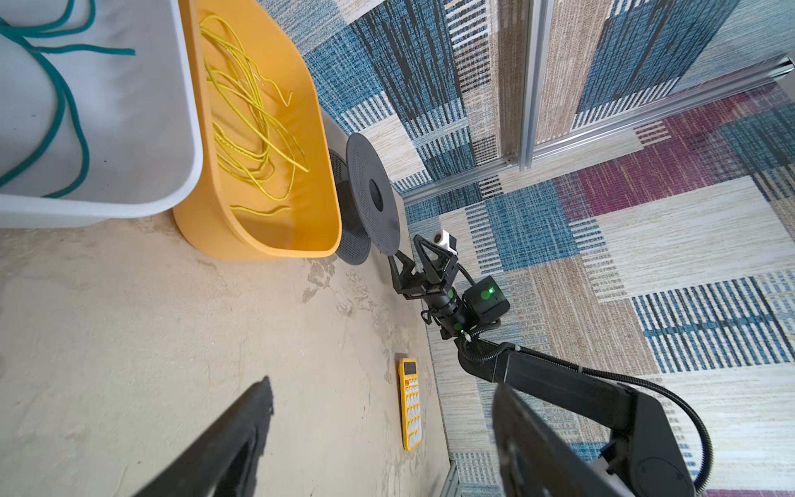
Prompt: Suppose a grasp at the current spot misses the grey spool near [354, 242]. Seen from the camera, which side of the empty grasp is the grey spool on, right or left?
Response: left

Prompt: Suppose a camera move to centre the white bin near [133, 94] is too large. Which side of centre will the white bin near [133, 94] end up on, right or left?
Response: right

Prompt: If you guide a person sharing the camera's view toward the white bin near [133, 94] by clock directions, with 12 straight ahead, is it closer to 3 o'clock or 9 o'clock?
Response: 9 o'clock

